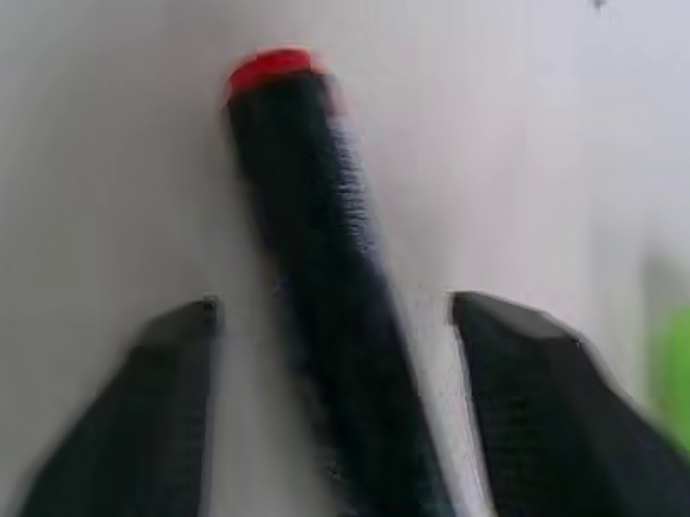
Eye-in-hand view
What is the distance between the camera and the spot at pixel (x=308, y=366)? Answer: 10.1 cm
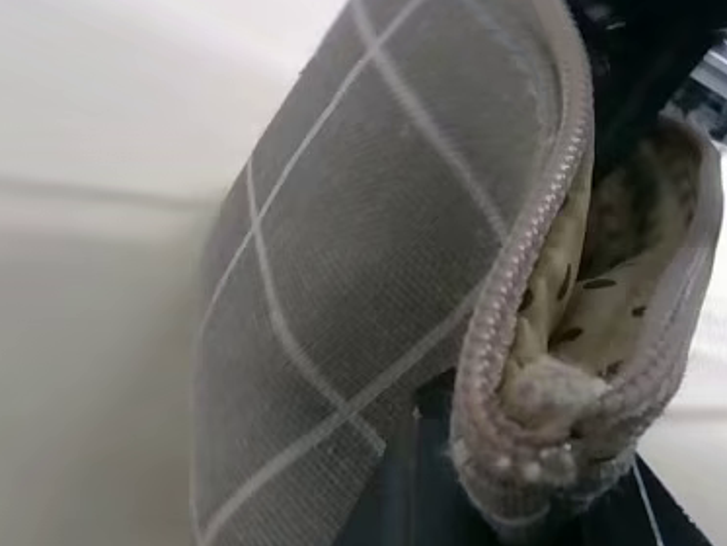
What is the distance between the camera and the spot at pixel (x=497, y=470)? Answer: 6.0 cm
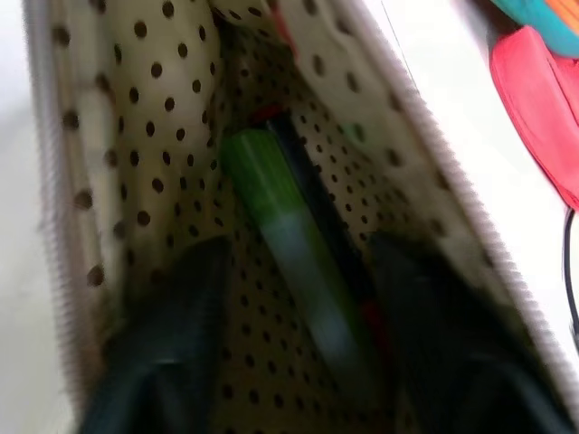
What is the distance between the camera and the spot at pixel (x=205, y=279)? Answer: 6.3 cm
